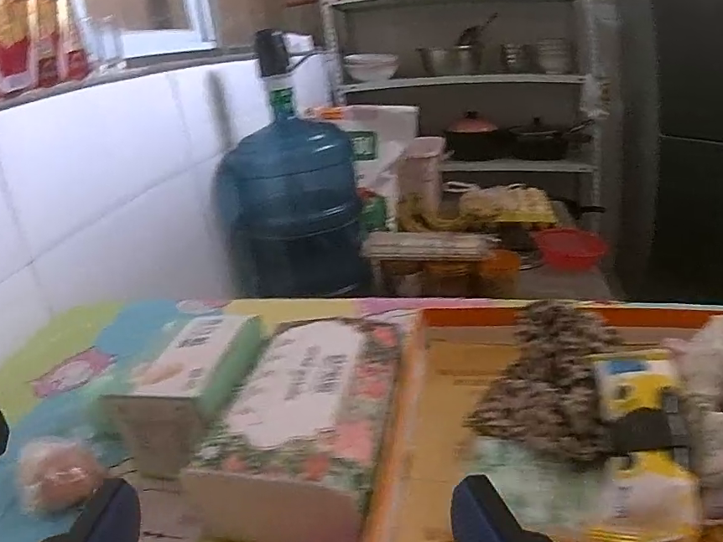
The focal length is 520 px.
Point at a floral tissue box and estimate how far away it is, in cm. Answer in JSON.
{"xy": [283, 470], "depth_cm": 21.5}
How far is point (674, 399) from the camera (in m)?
0.200
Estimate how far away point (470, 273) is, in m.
0.975
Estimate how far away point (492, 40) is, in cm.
176.3
